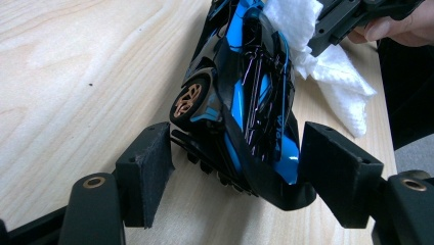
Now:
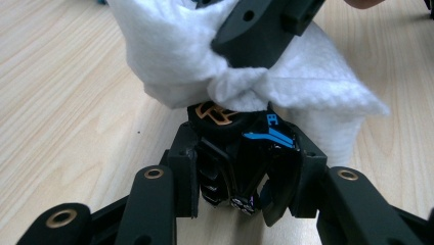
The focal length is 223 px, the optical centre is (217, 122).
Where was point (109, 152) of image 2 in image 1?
[40, 98]
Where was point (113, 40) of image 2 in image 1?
out of view
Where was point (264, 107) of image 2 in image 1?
moved
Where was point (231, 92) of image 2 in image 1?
moved
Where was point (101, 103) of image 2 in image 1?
[43, 29]
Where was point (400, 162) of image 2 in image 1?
hidden
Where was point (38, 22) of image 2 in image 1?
out of view
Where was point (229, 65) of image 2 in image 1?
moved
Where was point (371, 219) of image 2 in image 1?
on the gripper
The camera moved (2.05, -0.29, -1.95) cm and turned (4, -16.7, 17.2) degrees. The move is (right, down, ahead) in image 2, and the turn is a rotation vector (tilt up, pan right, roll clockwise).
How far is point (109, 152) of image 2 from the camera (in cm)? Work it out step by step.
In image 1: (40, 98)
Lens distortion: small
Without the rotation = (40, 98) rotated by (-4, 16.7, -17.2) degrees = (130, 152)
Shift in x = 130 − 109 = 21 px
Pixels from centre = 130 − 217 = -87 px
Depth = (focal length × move right − pixels from centre × move ahead) / shift = (223 × 2.05 − (-87) × (-1.95)) / 21 = (457.15 − 169.65) / 21 = 287.5 / 21 = 13.7 cm
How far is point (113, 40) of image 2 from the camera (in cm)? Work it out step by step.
In image 1: out of view, so can't triangulate
Estimated depth ≈ 20.5 cm
